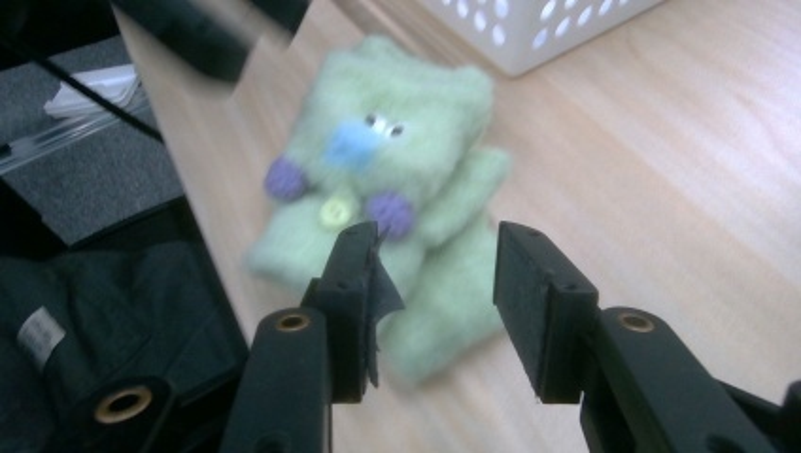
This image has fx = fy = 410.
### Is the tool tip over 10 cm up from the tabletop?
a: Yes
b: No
b

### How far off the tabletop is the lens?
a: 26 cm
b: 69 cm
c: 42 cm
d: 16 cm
d

